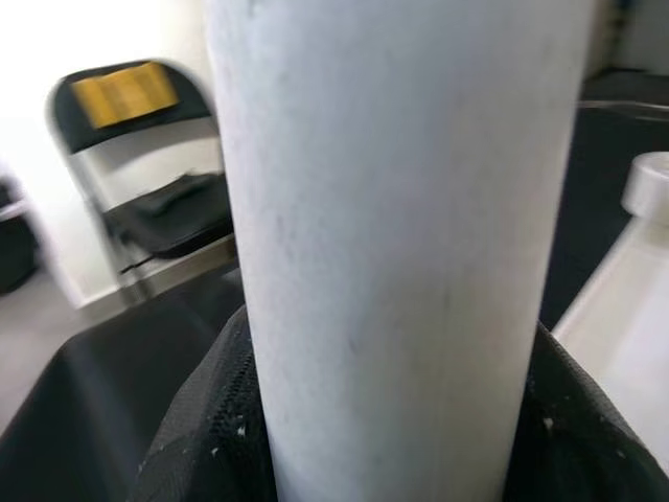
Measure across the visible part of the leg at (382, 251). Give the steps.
Physical size ≈ 4.4 cm
Endpoints: (238, 251), (549, 251)
Size in pixels = 549 − 238 = 311 px
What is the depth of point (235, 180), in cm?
5.8
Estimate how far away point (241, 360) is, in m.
0.066
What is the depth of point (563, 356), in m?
0.066
